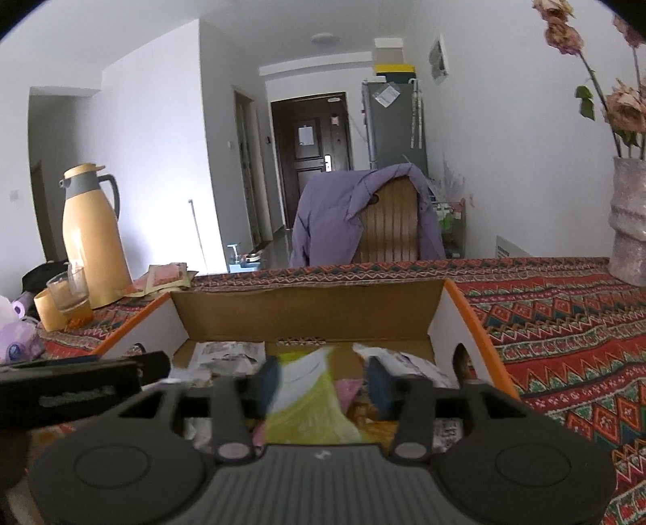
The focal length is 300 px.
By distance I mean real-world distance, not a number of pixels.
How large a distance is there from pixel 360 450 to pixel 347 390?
128 mm

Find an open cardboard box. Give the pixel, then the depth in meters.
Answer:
(307, 311), 0.324 meters

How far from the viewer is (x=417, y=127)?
97.86 inches

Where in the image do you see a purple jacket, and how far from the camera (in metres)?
(331, 219), 1.073 metres

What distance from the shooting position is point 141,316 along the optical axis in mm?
286

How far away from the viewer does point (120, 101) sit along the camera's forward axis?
2.109 m

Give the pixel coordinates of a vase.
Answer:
[628,226]

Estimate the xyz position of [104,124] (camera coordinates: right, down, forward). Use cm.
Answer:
(-237.6, -181.7, 221.2)

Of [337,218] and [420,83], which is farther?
[420,83]

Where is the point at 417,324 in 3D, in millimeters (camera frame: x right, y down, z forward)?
(100, 34, 310)

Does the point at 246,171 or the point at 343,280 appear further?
the point at 246,171

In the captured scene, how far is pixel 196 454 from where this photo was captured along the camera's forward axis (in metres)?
0.051

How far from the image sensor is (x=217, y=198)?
260.9 cm

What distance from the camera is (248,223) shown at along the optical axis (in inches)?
132.08

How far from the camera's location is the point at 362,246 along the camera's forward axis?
1.095 m

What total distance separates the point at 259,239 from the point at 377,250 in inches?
115.03

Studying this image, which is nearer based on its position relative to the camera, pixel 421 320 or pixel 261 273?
pixel 421 320

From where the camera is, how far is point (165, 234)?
267.0 cm

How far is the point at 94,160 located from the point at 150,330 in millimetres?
3503

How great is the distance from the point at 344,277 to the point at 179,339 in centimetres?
29.0

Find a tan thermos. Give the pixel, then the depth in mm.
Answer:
(93, 242), 478 mm
